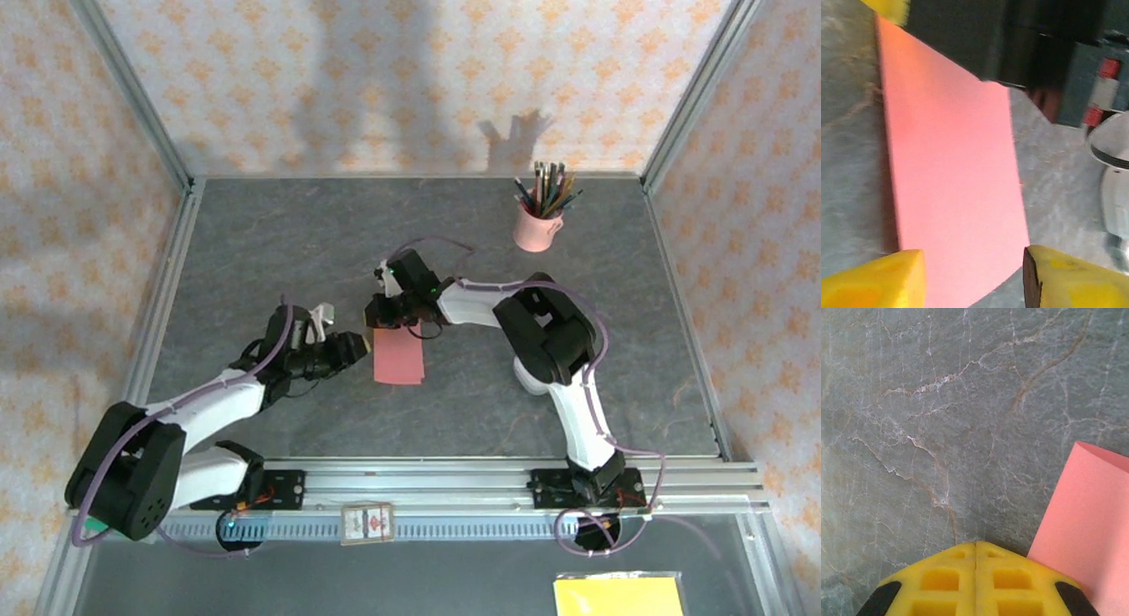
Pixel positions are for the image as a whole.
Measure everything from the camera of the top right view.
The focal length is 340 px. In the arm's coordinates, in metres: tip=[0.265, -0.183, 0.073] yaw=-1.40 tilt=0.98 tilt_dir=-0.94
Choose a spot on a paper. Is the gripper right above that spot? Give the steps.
Paper: at (953, 181)
Where the gripper would land: (847, 222)
Offset right in the picture: about 0.063 m
Offset up in the picture: about 0.005 m
Picture right, in the arm's axes = (cos(yaw), sin(yaw)) = (cos(-1.40), sin(-1.40)) = (0.170, -0.985)
Picture up, in the arm's axes = (-sin(yaw), cos(yaw)) = (0.985, 0.170)
Move = offset right * picture right + offset up * picture up = 0.063 * (0.170, -0.985) + 0.005 * (0.985, 0.170) = (0.016, -0.061) m
Goal = tip + move = (0.265, -0.183) + (0.016, -0.061) = (0.281, -0.244) m
Length of the move = sqrt(0.016^2 + (-0.061)^2) = 0.063 m
Lined up (within 0.02 m)? 0.063 >= 0.02, so no
